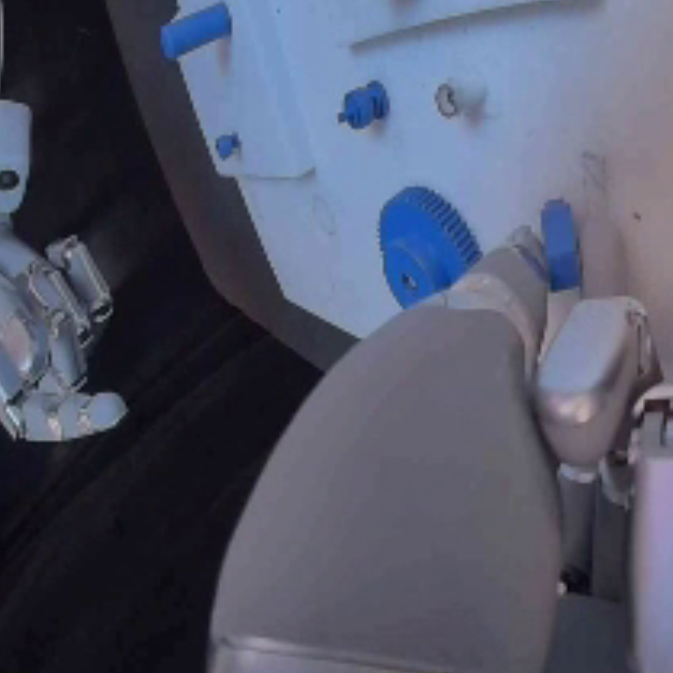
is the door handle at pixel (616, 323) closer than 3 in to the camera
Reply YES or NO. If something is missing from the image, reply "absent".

absent

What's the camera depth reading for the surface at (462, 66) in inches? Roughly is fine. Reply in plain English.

In camera coordinates, the surface at (462, 66) has a depth of 5 in.

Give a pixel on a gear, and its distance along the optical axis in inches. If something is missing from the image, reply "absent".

(429, 246), 7 in

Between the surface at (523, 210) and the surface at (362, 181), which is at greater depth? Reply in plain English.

Between the surface at (523, 210) and the surface at (362, 181), the object deeper in the scene is the surface at (362, 181).

